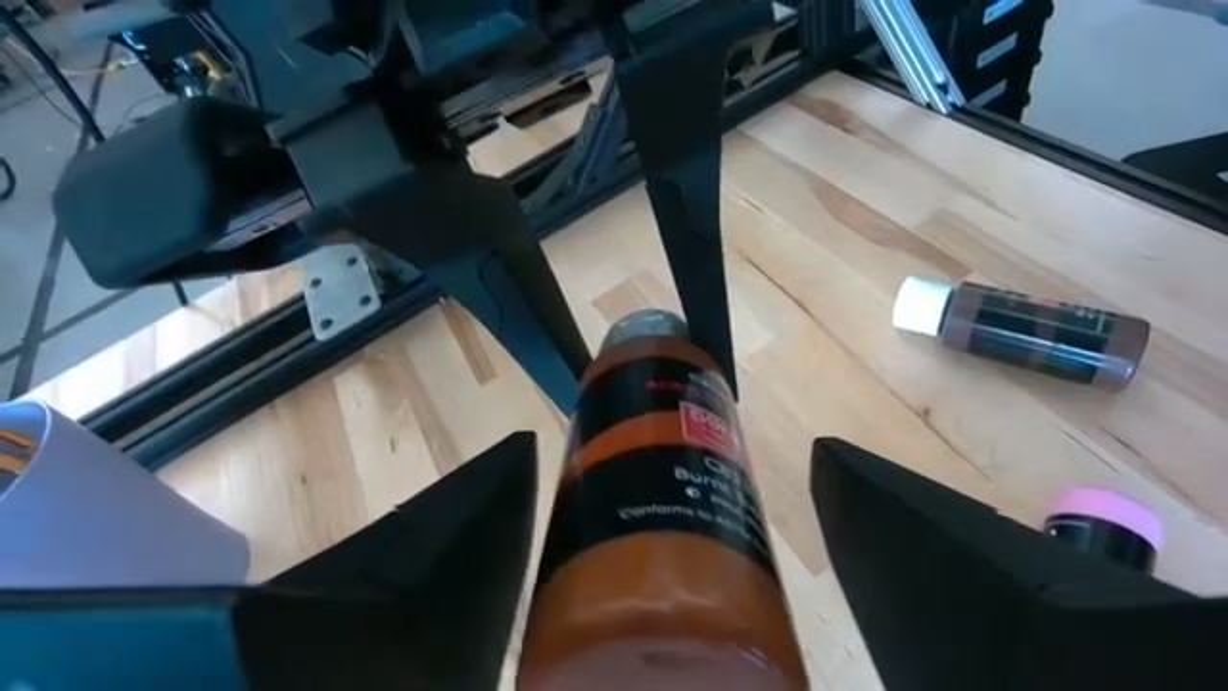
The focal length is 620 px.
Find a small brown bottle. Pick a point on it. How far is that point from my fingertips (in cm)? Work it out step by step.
Where the fingertips would meet: pixel (677, 460), depth ~ 11.0 cm
Small brown bottle: pixel (1081, 344), depth ~ 26.6 cm
Ahead = object depth - fingertip depth = 26.6 - 11.0 = 15.6 cm
Right of the fingertips ~ 18.9 cm
Down from the fingertips ~ -2.2 cm
Total distance = sqrt(ahead**2 + right**2 + down**2) = sqrt(15.6**2 + 18.9**2 + (-2.2)**2) = 24.6 cm
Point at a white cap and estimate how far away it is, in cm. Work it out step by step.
Location: (923, 296)
Edge pixels: (912, 330), (928, 281)
Apparent size = sqrt((928 - 912)**2 + (330 - 281)**2) = 52 px
Real size ~ 2.5 cm
Depth = focal length * real size / apparent size = 620 * 2.5 / 52 = 29.8 cm
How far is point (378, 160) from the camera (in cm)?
11.8
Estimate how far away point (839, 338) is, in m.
0.335
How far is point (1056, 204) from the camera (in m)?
0.350
